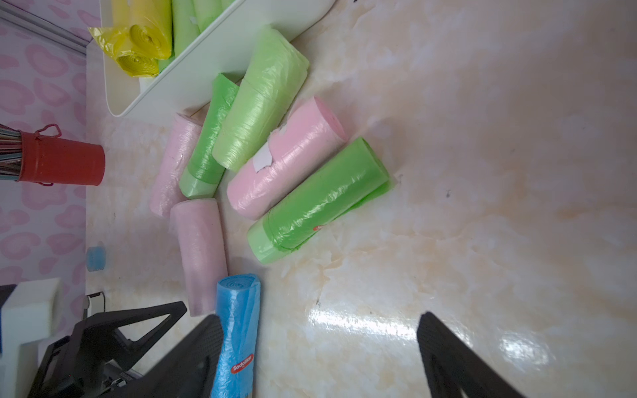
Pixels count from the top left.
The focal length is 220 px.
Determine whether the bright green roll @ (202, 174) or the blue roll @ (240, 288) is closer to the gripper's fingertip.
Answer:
the blue roll
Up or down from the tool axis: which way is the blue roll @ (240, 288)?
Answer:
down
